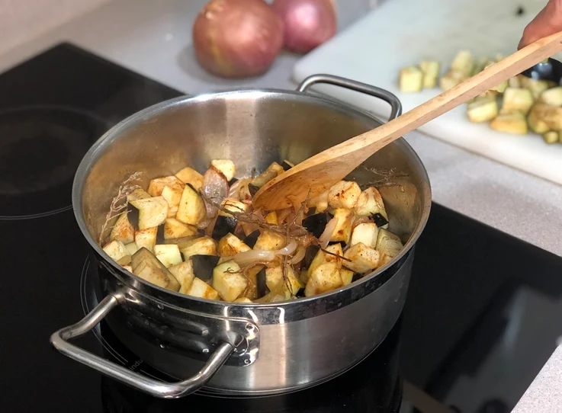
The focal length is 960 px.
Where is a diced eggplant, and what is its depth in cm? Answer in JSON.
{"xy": [152, 270], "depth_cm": 62.8}
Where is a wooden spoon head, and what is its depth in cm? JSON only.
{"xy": [305, 181], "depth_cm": 68.8}
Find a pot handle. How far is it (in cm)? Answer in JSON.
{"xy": [125, 372], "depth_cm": 52.9}
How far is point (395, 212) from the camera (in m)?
0.72
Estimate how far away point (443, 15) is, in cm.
97.5
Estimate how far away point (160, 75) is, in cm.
92.1
